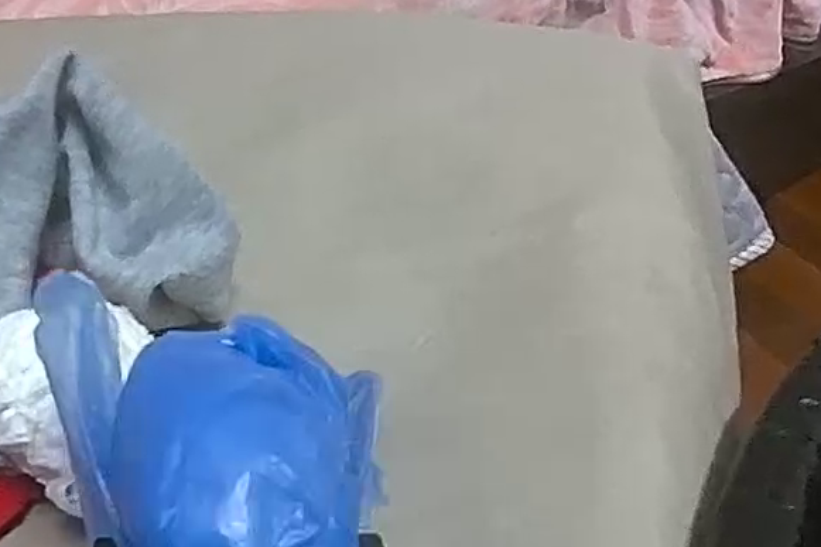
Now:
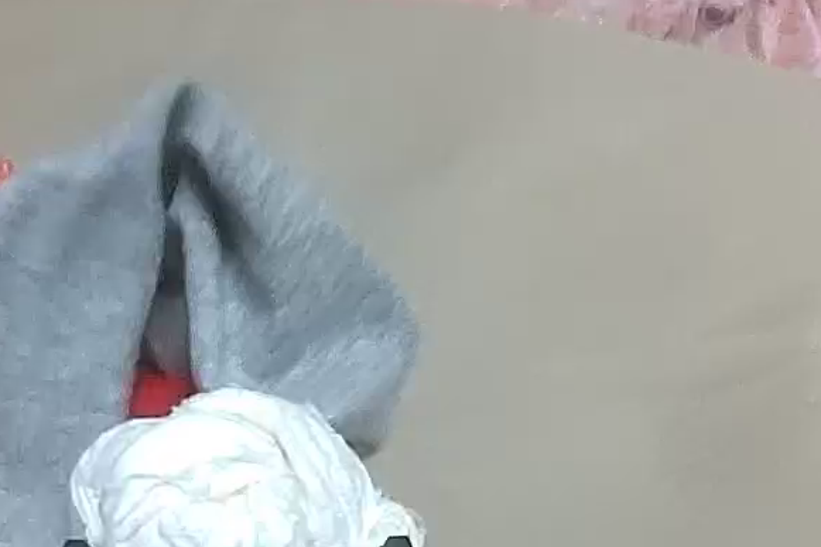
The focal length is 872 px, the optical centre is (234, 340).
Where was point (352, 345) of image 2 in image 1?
[187, 233]
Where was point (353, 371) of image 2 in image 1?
[188, 249]
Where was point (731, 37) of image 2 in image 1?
[602, 24]
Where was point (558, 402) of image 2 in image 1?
[361, 284]
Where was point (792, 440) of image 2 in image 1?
[557, 296]
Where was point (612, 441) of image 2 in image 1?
[402, 306]
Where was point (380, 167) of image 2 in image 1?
[234, 138]
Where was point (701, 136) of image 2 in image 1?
[508, 91]
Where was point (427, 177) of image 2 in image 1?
[271, 142]
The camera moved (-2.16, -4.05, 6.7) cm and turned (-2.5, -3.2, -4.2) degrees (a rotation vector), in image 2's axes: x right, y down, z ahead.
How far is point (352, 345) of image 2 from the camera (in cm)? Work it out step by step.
In image 1: (187, 233)
Lens distortion: small
Without the rotation = (187, 233) rotated by (2.5, 3.2, 4.2) degrees = (245, 193)
Disparity in y = 193 − 345 = -152 px
Pixels from centre = 193 − 340 = -147 px
Depth = (focal length × move down − pixels from centre × move ahead) / disparity = (872 × (-4.05) − (-147) × 6.7) / (-152) = (-3531.6 − (-984.9)) / (-152) = -2546.7 / (-152) = 16.8 cm
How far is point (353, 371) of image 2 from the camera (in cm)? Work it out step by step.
In image 1: (188, 249)
Lens distortion: small
Without the rotation = (188, 249) rotated by (2.5, 3.2, 4.2) degrees = (245, 209)
Disparity in y = 209 − 371 = -162 px
Pixels from centre = 209 − 340 = -131 px
Depth = (focal length × move down − pixels from centre × move ahead) / disparity = (872 × (-4.05) − (-131) × 6.7) / (-162) = (-3531.6 − (-877.7)) / (-162) = -2653.9 / (-162) = 16.4 cm
